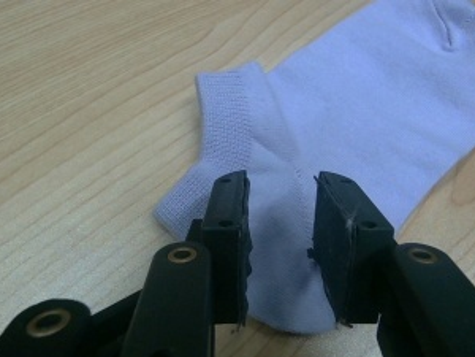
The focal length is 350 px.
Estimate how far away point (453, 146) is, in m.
0.137
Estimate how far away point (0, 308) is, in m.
0.104
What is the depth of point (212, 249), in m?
0.073
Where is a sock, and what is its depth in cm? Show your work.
Position in the image: (382, 102)
Edges: (246, 65), (416, 202)
Apparent size = √((416 − 246)² + (202 − 65)²) = 218 px
Physical size ≈ 8.5 cm
Depth = focal length × physical size / apparent size = 350 × 8.5 / 218 = 13.6 cm
